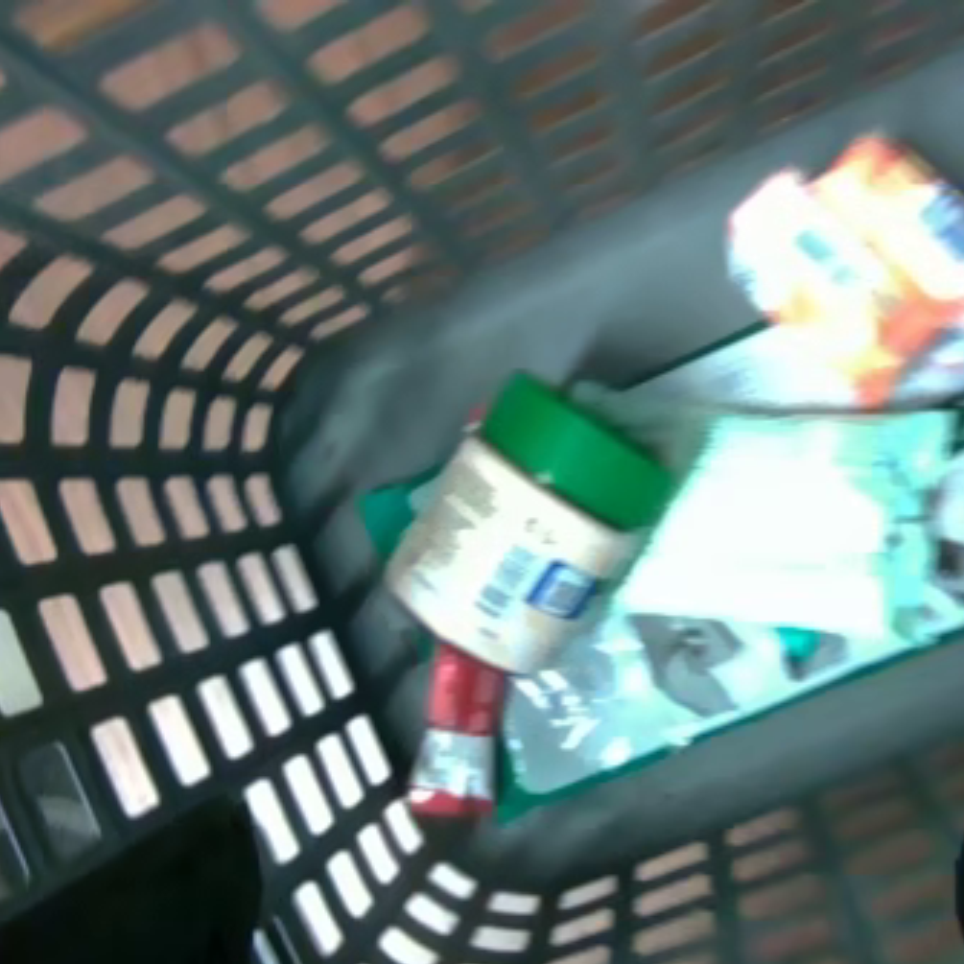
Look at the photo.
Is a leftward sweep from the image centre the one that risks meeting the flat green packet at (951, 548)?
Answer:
no
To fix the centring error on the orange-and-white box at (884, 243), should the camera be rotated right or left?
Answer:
right
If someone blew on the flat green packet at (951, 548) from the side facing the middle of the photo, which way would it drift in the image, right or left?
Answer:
right
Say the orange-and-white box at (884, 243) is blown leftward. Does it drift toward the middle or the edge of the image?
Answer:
the middle
